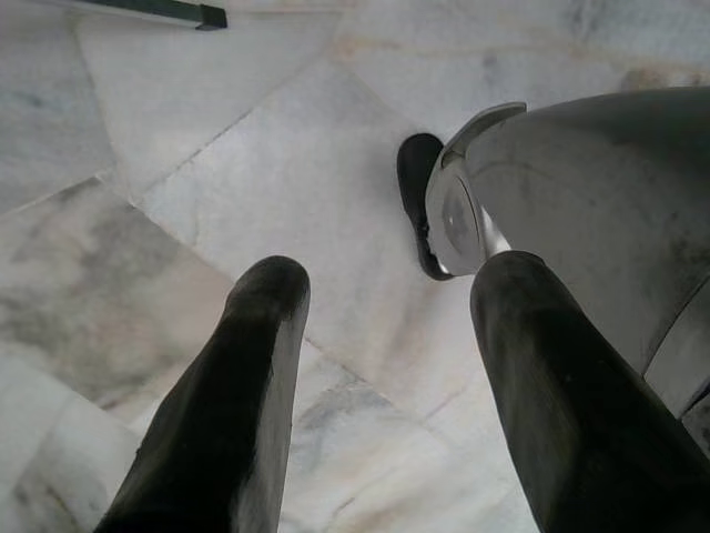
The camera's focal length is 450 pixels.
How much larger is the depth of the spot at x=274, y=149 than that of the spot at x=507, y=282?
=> Roughly 18.1 inches farther from the camera.
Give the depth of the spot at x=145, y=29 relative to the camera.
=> 20.1 inches, roughly.
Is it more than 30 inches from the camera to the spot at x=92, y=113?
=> No
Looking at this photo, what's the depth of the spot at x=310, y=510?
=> I'd say 27.2 inches.
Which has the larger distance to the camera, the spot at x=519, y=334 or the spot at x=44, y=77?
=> That would be the spot at x=44, y=77.
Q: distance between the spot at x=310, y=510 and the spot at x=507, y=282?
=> I get 28.2 inches.
